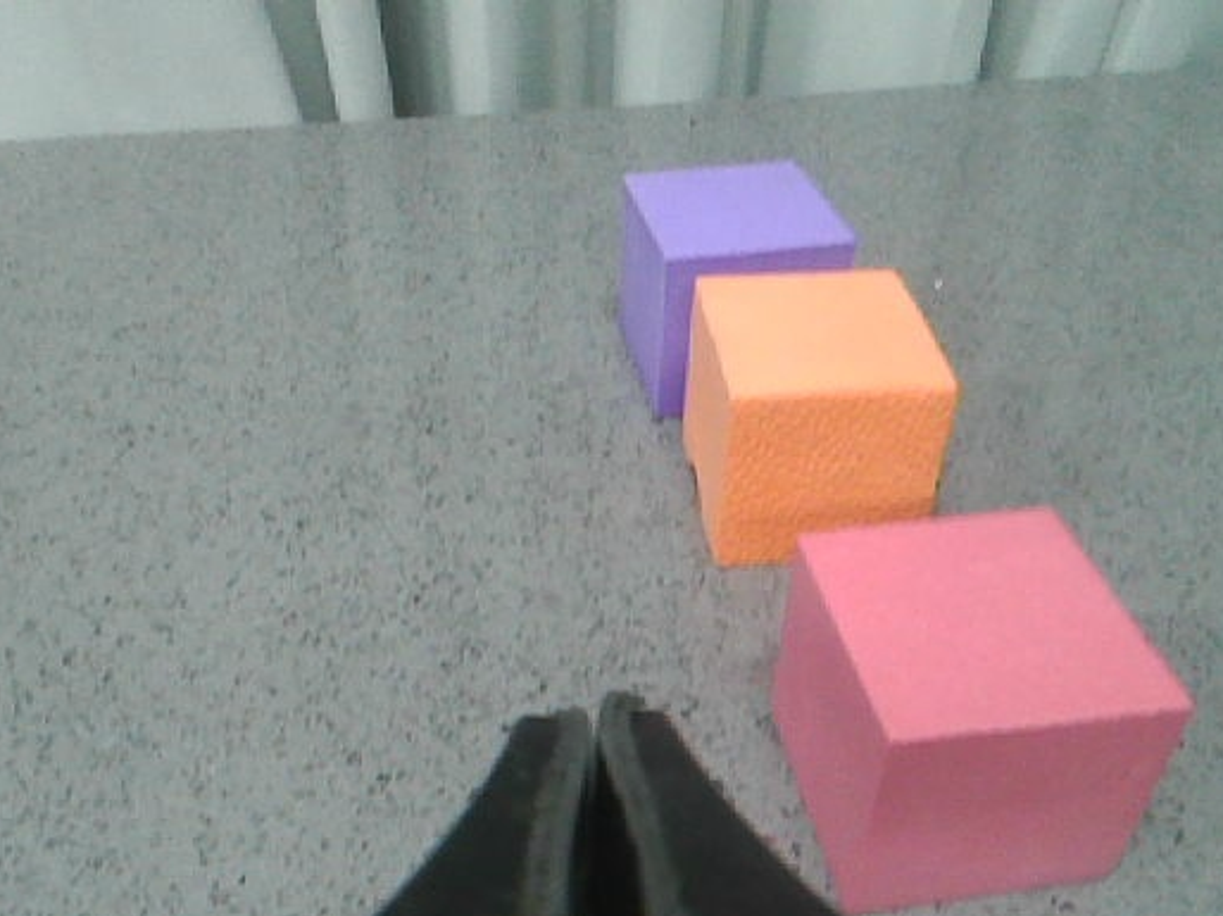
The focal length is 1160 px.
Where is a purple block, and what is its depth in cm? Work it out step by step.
Location: (700, 220)
Opposite edges: (621, 323), (798, 168)
Span in pixels = √((798 - 621)² + (323 - 168)²) = 235 px
Physical span ≈ 7.9 cm
Distance from the camera = focal length × physical span / span in pixels = 1160 × 7.9 / 235 = 39.0 cm
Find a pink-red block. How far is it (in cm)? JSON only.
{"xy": [981, 714], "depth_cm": 21.6}
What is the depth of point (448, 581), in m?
0.328
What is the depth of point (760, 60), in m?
0.624
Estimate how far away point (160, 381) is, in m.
0.405
